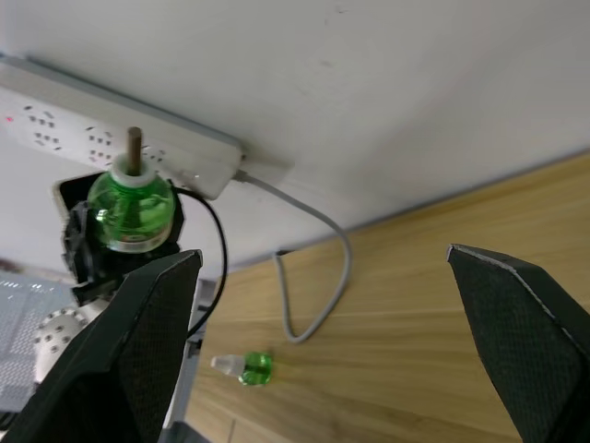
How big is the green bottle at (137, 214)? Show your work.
True size ≈ 5.2 cm
Edge pixels: (98, 178), (165, 239)
Size in the image = √((165 − 98)² + (239 − 178)²) = 91 px
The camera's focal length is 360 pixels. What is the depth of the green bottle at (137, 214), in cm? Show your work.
Depth = focal length × true size ÷ size in the image = 360 × 5.2 ÷ 91 = 20.6 cm
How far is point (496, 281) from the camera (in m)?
0.080
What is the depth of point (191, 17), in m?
0.210
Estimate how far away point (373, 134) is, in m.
0.280
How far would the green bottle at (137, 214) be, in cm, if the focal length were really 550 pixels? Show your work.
Depth = focal length × true size ÷ size in the image = 550 × 5.2 ÷ 91 = 31.4 cm
